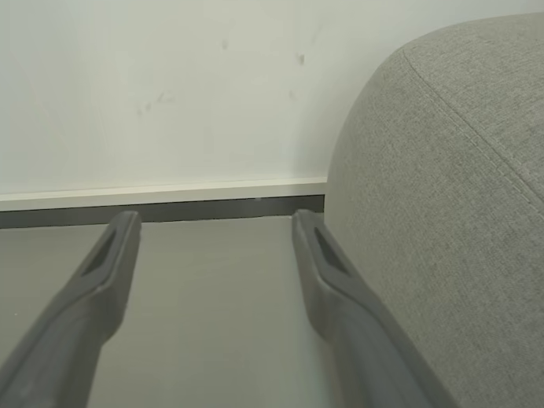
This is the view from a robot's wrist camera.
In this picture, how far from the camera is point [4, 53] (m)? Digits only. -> 0.436
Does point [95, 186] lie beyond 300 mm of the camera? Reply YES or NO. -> YES
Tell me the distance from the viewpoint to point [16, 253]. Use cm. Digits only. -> 58.3
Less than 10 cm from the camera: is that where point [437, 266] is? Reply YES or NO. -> NO
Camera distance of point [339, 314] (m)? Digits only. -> 0.080
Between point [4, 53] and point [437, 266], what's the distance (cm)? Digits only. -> 51.8
